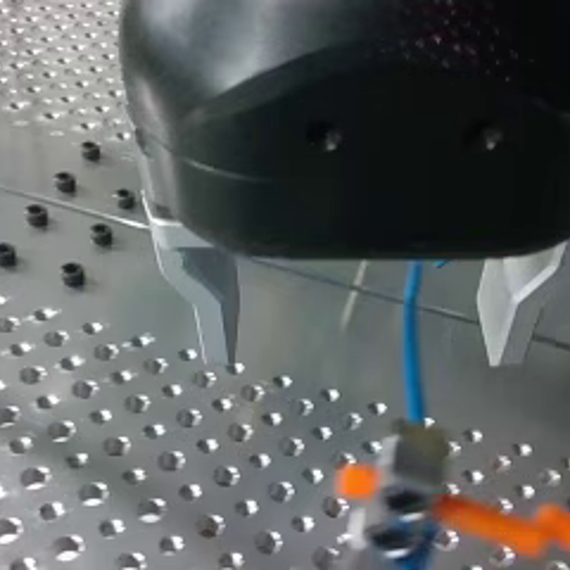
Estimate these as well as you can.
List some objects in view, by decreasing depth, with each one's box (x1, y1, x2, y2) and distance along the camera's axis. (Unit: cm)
1. black screw: [55, 171, 76, 195]; 35.0 cm
2. black screw: [90, 223, 114, 247]; 32.9 cm
3. black screw: [26, 204, 50, 228]; 32.9 cm
4. black screw: [62, 261, 86, 287]; 30.7 cm
5. blue cable: [404, 261, 425, 423]; 30.3 cm

